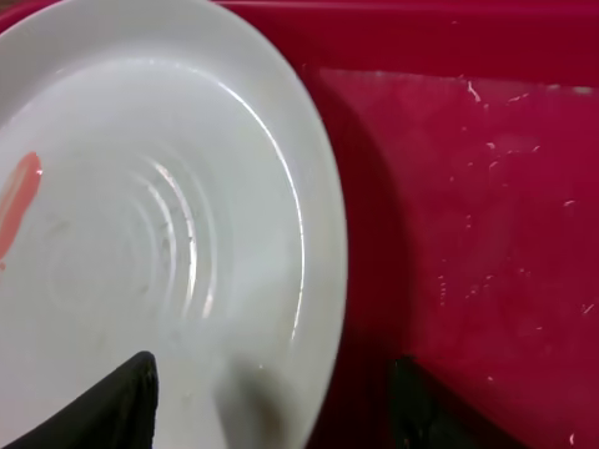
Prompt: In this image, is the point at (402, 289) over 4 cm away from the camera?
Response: Yep

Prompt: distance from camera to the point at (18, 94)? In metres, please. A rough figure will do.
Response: 0.15 m

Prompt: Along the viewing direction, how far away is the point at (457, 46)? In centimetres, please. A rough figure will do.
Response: 11 cm

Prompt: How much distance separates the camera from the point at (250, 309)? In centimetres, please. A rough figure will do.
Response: 11 cm

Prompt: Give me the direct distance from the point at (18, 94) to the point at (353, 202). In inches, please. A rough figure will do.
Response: 6 in

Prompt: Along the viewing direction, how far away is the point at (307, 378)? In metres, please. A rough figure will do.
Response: 0.10 m

